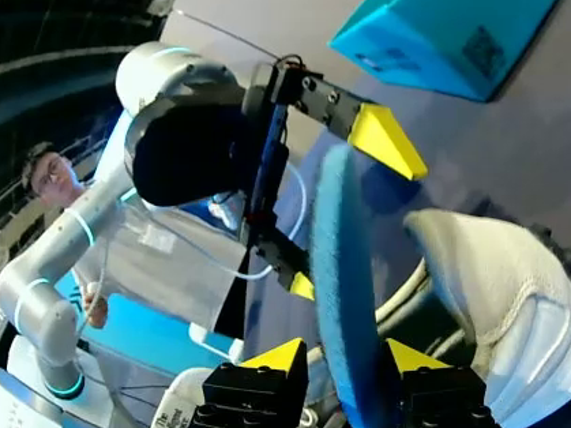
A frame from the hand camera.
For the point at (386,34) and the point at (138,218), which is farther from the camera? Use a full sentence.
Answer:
Of the point at (386,34) and the point at (138,218), the one with the larger depth is the point at (138,218).
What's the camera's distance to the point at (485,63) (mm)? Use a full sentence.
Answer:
The point at (485,63) appears at a camera distance of 203 millimeters.
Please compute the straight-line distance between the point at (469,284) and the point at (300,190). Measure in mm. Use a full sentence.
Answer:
distance from the point at (469,284) to the point at (300,190) is roughly 666 millimeters
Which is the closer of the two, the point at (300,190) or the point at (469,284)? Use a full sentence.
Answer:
Of the two, the point at (300,190) and the point at (469,284), the one nearest the camera is the point at (469,284).
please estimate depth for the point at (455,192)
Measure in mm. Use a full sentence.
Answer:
The z-distance from the camera to the point at (455,192) is 225 millimeters.
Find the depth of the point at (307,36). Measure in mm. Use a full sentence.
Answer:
The point at (307,36) is at a depth of 1474 millimeters.
